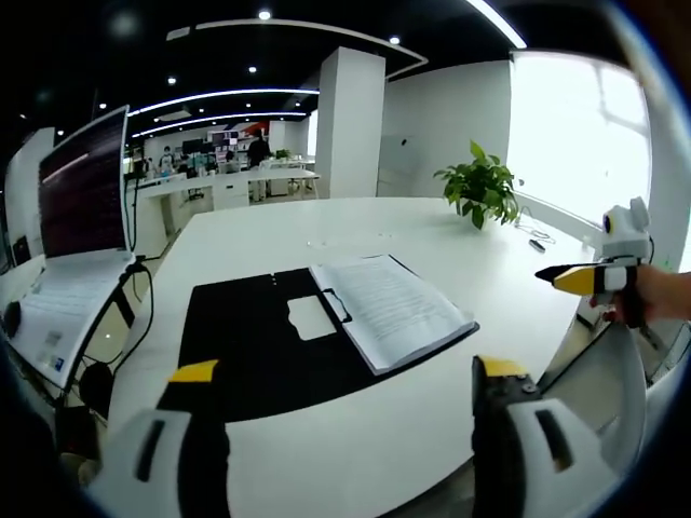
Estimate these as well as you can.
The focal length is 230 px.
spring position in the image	Spring not found
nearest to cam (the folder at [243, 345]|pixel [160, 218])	The folder at [243, 345]
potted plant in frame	Y
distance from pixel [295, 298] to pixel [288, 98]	6.72 m
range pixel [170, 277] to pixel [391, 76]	4.43 m
